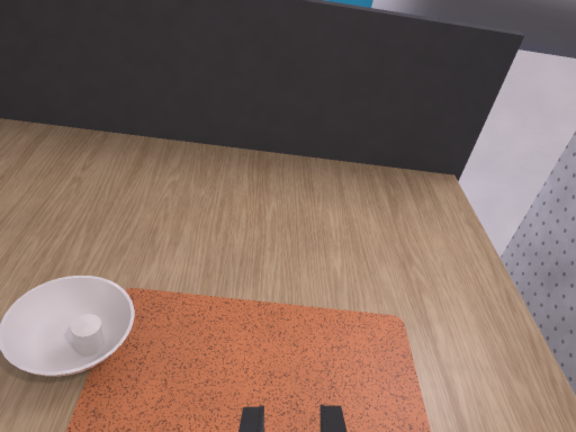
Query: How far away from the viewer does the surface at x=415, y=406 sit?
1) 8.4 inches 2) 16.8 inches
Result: 2
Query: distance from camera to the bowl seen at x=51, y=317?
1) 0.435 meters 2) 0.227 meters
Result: 1
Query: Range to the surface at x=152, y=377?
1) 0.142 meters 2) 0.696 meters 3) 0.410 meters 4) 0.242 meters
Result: 3
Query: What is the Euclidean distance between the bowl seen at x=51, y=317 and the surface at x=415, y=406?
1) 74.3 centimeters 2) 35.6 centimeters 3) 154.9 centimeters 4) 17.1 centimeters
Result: 2
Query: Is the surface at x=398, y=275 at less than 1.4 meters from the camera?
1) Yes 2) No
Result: 1
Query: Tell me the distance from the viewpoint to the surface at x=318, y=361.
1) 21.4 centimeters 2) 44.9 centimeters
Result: 2
